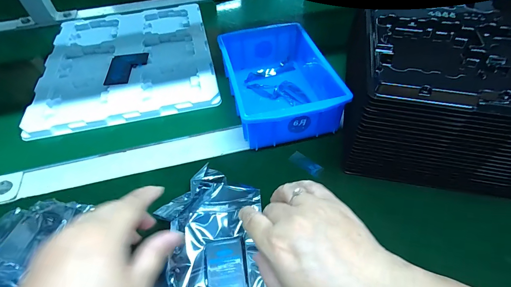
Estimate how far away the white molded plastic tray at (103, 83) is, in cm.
51.0
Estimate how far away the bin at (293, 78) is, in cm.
40.7
